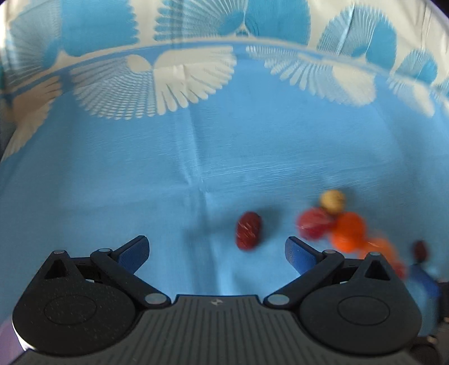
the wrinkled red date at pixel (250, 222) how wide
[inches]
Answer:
Around 0.8 in across.
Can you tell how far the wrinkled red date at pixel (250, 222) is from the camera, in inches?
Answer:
Approximately 6.5 in.
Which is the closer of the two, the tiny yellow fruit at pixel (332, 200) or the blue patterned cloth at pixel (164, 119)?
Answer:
The tiny yellow fruit, by the look of it.
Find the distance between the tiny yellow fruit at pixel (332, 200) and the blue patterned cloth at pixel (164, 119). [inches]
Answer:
approx 7.6 in
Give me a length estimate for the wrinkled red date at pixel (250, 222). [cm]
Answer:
Roughly 3.1 cm.
